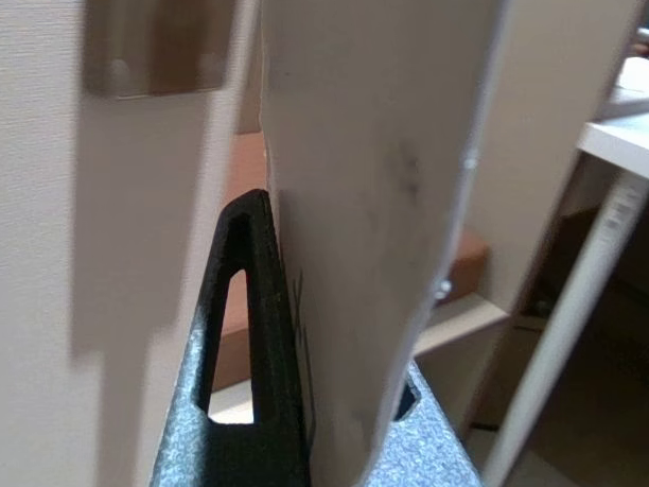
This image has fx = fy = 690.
Work out how far pixel (x=561, y=161) is from the camera's viewpoint. (Unit: centimetres) A rough figure will do. Say it as you would aloud.
ninety-five centimetres

How much extra depth does pixel (x=642, y=189) have over pixel (x=126, y=188) in centimetres? A rough figure will do. Say it as you would aloud.
fifty-seven centimetres

Can you tell how far pixel (x=580, y=434) is from the camera in centimetres? A rough figure will do. Say it as you would aloud.
one hundred fifty-one centimetres

